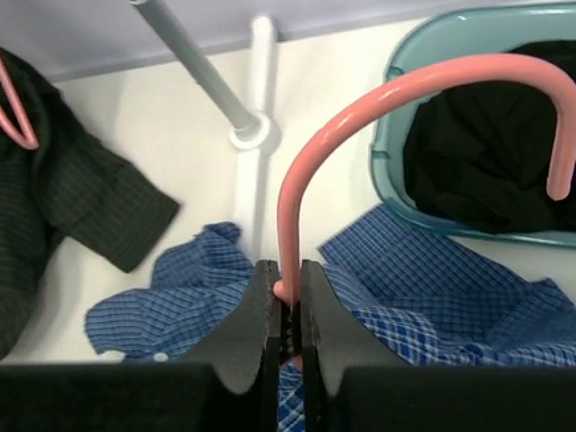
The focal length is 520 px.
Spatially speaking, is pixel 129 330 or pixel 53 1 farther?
pixel 53 1

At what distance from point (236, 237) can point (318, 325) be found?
48.8cm

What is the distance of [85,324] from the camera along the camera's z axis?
1.953 feet

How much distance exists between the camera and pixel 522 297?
18.28 inches

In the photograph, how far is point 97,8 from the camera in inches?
28.43

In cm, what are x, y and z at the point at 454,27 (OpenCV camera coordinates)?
(17.6, -19.9, 53.8)

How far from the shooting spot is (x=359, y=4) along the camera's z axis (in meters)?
0.68

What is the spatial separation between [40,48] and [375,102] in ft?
2.81

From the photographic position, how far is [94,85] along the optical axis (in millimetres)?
809

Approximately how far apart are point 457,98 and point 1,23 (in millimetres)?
667

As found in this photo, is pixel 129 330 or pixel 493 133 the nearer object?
pixel 493 133

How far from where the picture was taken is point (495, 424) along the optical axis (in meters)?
0.03

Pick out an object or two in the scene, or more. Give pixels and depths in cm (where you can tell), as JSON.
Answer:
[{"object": "pink hanger", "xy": [425, 82]}, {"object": "black shirt", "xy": [531, 149], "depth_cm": 43.9}]

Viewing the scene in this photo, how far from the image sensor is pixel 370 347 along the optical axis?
0.279 feet

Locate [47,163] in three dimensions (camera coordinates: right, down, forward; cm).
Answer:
(-32.2, -7.0, 69.5)

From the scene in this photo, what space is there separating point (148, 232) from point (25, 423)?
63.8cm

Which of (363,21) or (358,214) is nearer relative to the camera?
(358,214)

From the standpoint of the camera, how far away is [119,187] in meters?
0.69
